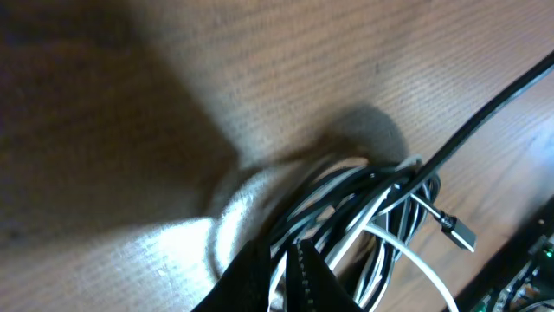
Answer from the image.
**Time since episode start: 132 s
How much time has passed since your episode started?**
132 seconds have passed since the episode started.

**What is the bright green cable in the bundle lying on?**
There is no bright green cable in the bundle; its cables are black and white, and they lie on a brown wooden surface.

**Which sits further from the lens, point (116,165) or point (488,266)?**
point (488,266)

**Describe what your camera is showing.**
A bundle of black and white cables lies on a brown wooden surface, with dark gripper tips at the bottom edge and a bright patch of light beside the bundle.

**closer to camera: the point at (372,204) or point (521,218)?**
point at (372,204)

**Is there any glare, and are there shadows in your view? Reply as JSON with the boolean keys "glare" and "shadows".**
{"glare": true, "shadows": true}

